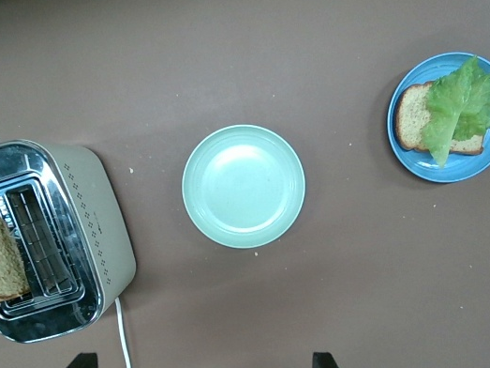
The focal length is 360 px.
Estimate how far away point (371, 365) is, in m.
0.659
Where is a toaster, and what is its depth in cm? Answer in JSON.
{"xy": [51, 192], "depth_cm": 43.2}
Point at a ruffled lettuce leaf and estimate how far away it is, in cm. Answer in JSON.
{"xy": [465, 97], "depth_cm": 53.7}
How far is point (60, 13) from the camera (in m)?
0.570
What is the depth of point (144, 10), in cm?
56.8
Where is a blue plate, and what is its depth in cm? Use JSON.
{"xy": [461, 167], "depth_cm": 58.8}
